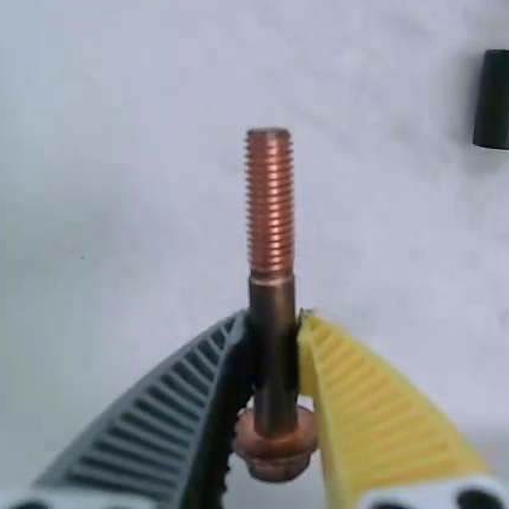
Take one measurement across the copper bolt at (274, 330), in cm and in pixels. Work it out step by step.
Actual size ≈ 8.0 cm
Endpoints: (274, 129), (274, 480)
Size in the image = 480 - 129 = 351 px
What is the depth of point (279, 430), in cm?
12.2
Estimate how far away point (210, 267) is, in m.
0.240
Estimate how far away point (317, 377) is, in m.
0.103
